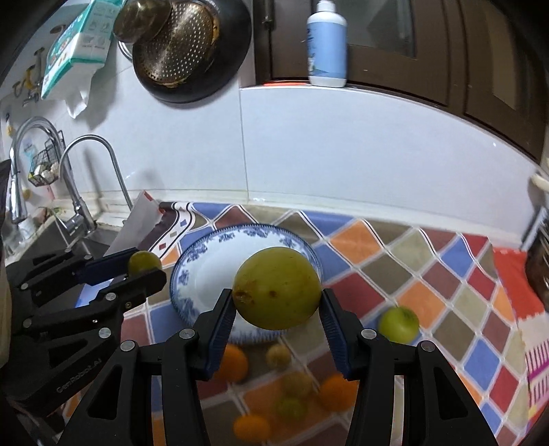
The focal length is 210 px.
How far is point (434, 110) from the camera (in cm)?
21.3
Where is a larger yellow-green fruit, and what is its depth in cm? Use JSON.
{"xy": [277, 290], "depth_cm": 9.9}
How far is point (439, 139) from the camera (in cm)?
23.7
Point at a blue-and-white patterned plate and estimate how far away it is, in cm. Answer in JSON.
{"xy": [206, 268], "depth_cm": 30.6}
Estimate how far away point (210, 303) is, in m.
0.258
